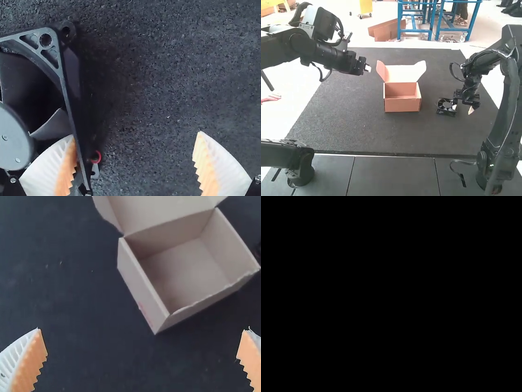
Input: Which has the larger depth value, the box at column 148, row 297 or the surface at column 65, row 313? Answer in a sentence.
Output: Of the pair the box at column 148, row 297 and the surface at column 65, row 313, the one farther out is the surface at column 65, row 313.
Input: Find the distance between the surface at column 1, row 299 and the camera. Answer in a sentence.
Output: The range from the camera to the surface at column 1, row 299 is 387 mm.
Input: Could you tell me how far apart the box at column 148, row 297 and the surface at column 85, row 291 really are? Answer in a sentence.
Output: The box at column 148, row 297 and the surface at column 85, row 291 sit about 120 mm from each other.
Input: i need the depth for the surface at column 140, row 237
Answer in a sentence.
Output: The surface at column 140, row 237 appears at a camera distance of 365 mm.
